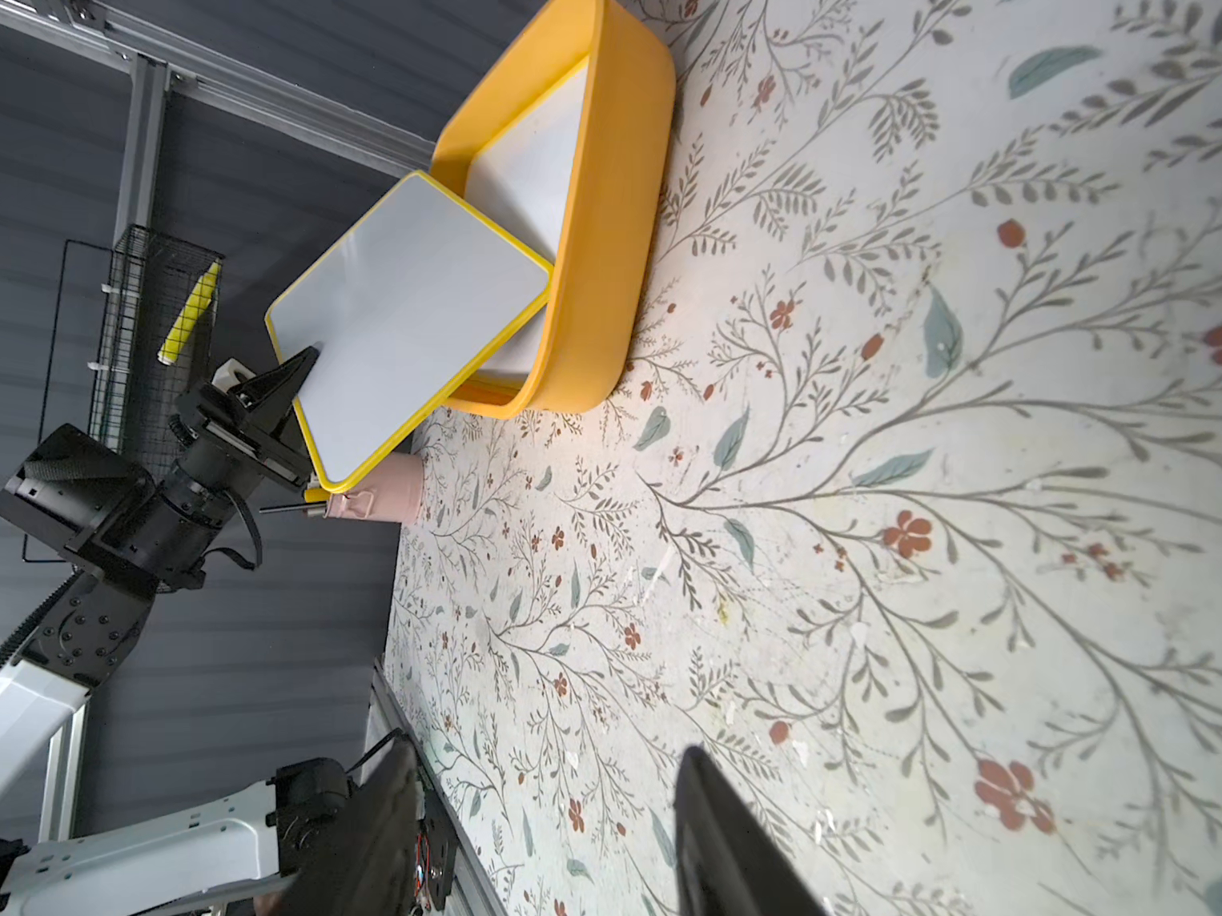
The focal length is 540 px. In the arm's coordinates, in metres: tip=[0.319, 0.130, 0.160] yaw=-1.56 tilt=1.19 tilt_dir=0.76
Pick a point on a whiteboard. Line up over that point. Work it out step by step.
Whiteboard: pixel (423, 288)
Going straight down, the gripper lands at: (973, 724)
Error right in the image: about -0.271 m
Error up in the image: about 0.265 m
Image right, in the arm's axes = (cos(yaw), sin(yaw)) = (cos(-1.56), sin(-1.56)) = (0.011, -1.000)
Image up, in the arm's axes = (-sin(yaw), cos(yaw)) = (1.000, 0.011)
Move = error right * image right + error up * image up = -0.271 * (0.011, -1.000) + 0.265 * (1.000, 0.011) = (0.262, 0.274) m
Target = tip + move = (0.319, 0.130) + (0.262, 0.274) = (0.581, 0.404) m
Length of the move = sqrt(0.262^2 + 0.274^2) = 0.379 m
Lined up to begin with (within 0.02 m)? 0.379 >= 0.02, so no
